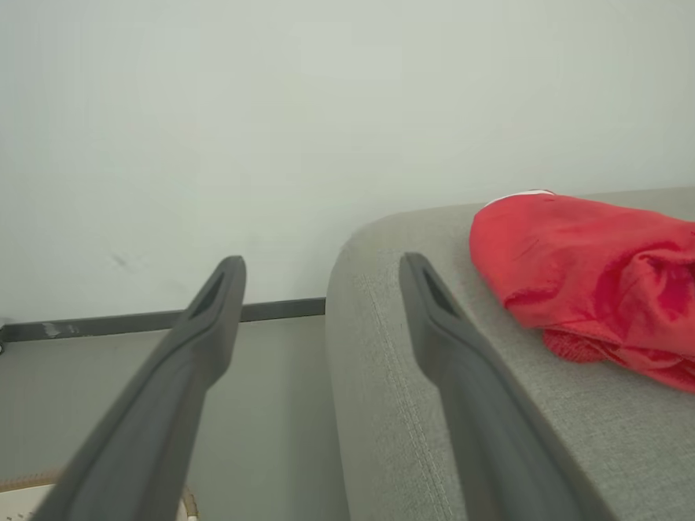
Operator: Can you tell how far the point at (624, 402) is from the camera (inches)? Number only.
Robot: 9.6
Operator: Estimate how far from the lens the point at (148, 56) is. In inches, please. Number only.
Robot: 23.8
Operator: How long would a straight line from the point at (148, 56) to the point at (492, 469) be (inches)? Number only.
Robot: 28.8
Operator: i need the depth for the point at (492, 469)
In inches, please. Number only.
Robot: 2.5
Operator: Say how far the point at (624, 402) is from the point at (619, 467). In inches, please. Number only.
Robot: 1.7
